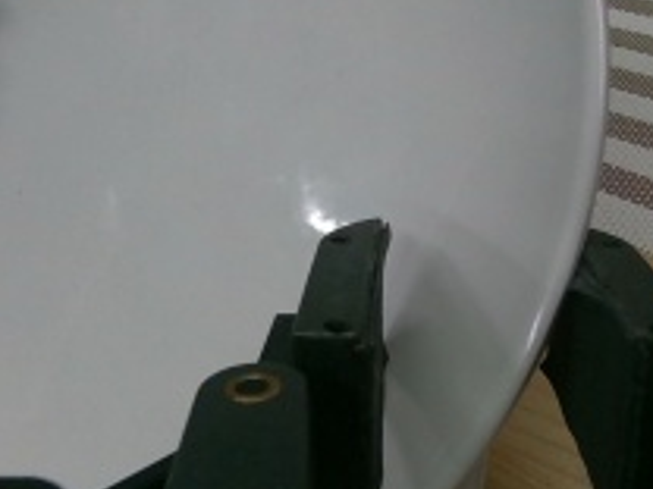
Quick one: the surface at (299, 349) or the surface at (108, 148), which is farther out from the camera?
surface at (108, 148)
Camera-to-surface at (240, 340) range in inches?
4.8
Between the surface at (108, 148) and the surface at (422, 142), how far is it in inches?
3.8
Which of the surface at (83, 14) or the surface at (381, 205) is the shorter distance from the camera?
surface at (381, 205)
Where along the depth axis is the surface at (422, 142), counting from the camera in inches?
4.1
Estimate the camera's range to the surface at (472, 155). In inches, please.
3.8
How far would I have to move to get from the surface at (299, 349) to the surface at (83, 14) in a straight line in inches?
5.7
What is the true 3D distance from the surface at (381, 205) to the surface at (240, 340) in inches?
1.4
